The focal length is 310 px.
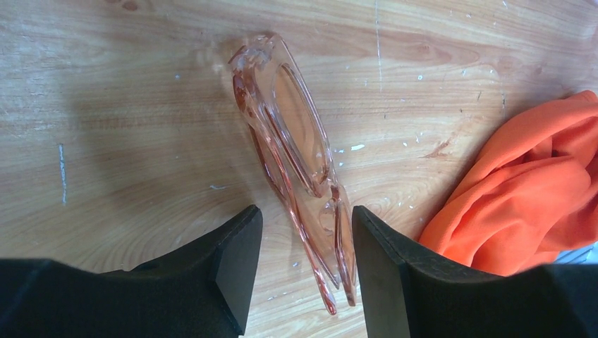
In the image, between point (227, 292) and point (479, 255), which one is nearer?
point (227, 292)

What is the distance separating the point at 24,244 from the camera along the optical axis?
0.108m

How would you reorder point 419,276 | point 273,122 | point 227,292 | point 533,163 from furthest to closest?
point 533,163
point 273,122
point 227,292
point 419,276

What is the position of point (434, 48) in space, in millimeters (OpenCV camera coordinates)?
(73, -70, 170)

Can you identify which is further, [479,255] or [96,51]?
[479,255]

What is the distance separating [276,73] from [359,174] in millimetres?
82

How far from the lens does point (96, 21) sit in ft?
0.309

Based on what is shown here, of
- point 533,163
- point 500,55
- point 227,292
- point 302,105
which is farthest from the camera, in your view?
point 533,163

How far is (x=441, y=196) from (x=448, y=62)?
0.336ft

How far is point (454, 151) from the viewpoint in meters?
0.219

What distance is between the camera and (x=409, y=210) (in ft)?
0.721

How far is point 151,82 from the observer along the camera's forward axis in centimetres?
10.8

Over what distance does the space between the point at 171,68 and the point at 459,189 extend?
8.27 inches

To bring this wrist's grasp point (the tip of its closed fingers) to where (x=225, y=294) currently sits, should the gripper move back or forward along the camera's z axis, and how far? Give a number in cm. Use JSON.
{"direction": "back", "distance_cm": 5.7}

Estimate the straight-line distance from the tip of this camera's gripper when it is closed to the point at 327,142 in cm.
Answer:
3.6

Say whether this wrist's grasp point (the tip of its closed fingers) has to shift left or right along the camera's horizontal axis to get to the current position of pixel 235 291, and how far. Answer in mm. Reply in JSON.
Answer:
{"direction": "left", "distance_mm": 23}

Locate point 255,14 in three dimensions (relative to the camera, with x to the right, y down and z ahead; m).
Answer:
(-0.019, -0.061, 0.117)

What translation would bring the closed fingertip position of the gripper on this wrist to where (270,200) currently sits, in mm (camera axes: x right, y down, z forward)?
(-17, -4, 6)

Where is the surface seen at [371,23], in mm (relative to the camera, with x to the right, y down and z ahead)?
(32, -70, 144)

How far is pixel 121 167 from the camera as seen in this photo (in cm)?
11.4

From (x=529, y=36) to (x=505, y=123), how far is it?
6.1 cm

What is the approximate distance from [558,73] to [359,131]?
21.0 centimetres

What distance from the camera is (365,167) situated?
0.180 meters

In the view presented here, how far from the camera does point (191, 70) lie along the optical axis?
0.372 feet

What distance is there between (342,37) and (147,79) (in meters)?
0.085

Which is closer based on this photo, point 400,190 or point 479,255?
point 400,190

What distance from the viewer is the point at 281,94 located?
133 millimetres
